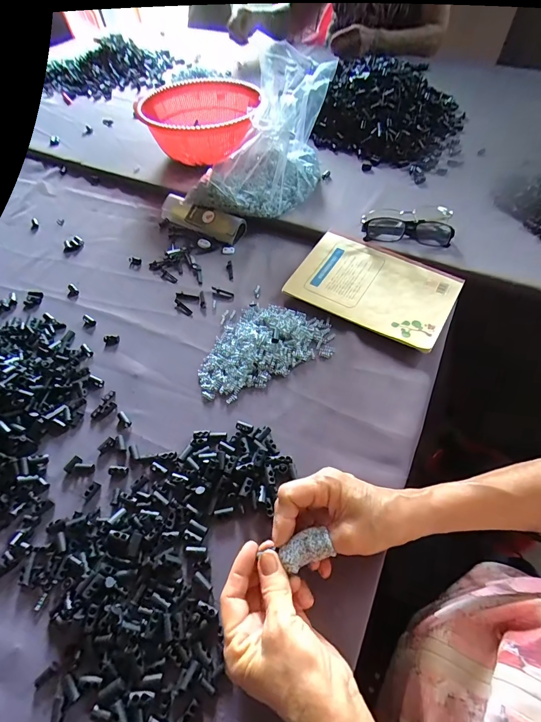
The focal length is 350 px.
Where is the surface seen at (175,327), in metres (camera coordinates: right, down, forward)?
(-0.129, -0.045, 0.475)

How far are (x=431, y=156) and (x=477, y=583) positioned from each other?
70.7 cm

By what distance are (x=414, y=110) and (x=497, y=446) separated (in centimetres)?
75.5

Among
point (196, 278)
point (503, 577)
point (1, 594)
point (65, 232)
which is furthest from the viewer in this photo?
point (65, 232)

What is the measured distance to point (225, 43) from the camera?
3.672 ft

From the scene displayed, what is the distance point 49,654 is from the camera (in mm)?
282

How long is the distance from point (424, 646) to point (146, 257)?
0.582m

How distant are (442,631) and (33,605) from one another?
33.8 centimetres

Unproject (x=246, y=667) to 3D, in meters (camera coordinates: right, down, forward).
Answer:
(-0.015, 0.199, 0.228)

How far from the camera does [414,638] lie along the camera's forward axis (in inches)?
12.52

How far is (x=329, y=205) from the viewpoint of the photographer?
603 mm

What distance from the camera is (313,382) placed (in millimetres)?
415

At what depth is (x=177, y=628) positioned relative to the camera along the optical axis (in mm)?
280

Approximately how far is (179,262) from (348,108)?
0.510 metres

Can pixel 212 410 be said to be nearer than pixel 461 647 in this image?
No

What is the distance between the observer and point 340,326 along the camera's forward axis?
0.458 meters

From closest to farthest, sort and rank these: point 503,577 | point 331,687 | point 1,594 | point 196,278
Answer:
point 331,687
point 1,594
point 503,577
point 196,278

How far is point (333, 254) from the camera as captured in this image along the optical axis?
1.717 ft

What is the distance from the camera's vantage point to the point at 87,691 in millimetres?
262

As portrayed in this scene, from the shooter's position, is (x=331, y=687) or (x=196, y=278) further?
(x=196, y=278)

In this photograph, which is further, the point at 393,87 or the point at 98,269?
the point at 393,87

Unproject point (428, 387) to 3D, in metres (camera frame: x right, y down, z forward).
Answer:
(0.181, 0.031, 0.404)

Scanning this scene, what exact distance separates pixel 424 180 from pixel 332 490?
611 mm
